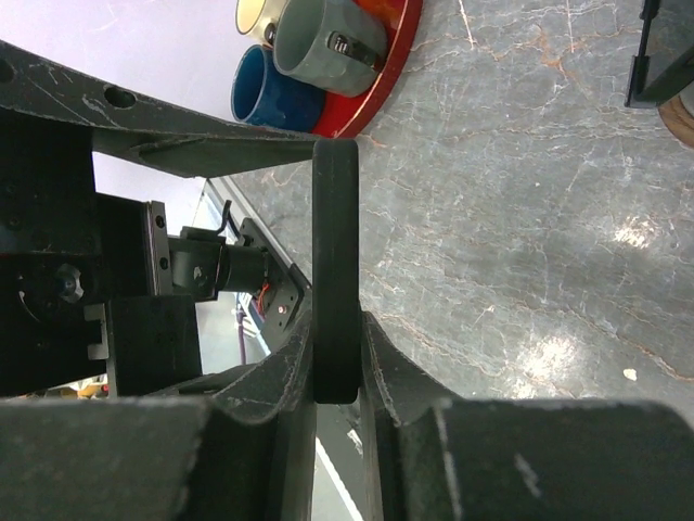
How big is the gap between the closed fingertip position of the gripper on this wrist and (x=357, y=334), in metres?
0.040

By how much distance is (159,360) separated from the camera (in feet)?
0.580

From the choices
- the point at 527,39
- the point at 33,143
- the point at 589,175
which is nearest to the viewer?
the point at 33,143

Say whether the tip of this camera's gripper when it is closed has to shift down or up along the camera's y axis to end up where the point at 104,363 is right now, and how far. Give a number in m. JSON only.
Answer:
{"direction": "down", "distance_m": 0.019}

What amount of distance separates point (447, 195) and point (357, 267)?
0.895 feet

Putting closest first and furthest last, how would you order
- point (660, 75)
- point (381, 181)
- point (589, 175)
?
1. point (660, 75)
2. point (589, 175)
3. point (381, 181)

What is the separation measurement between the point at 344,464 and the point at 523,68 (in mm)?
389

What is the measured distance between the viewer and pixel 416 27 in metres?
0.406

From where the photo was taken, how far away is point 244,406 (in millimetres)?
70

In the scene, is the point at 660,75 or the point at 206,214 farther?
the point at 206,214

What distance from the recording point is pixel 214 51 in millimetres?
681

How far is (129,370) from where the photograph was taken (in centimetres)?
16.2

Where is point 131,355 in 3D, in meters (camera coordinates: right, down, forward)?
(-0.083, 0.037, 0.164)

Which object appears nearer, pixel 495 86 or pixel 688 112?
pixel 688 112

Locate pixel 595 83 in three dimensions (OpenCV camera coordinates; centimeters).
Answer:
(16.5, -11.7, 27.6)

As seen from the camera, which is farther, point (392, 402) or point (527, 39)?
point (527, 39)

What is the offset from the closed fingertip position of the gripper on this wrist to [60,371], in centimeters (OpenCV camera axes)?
(-10.2, 1.9, 0.3)

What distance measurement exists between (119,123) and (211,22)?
0.624m

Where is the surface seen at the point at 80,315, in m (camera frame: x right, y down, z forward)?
(-0.101, 0.021, 0.160)

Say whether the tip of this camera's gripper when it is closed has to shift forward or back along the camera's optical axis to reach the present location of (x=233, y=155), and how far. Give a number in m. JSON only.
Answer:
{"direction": "forward", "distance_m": 0.025}

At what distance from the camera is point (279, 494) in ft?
0.199

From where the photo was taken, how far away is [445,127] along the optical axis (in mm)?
371

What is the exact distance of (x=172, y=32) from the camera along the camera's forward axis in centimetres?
63.8

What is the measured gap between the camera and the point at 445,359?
13.73 inches

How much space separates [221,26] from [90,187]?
0.622 meters

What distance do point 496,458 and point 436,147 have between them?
0.371 m

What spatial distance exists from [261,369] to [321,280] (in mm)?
27
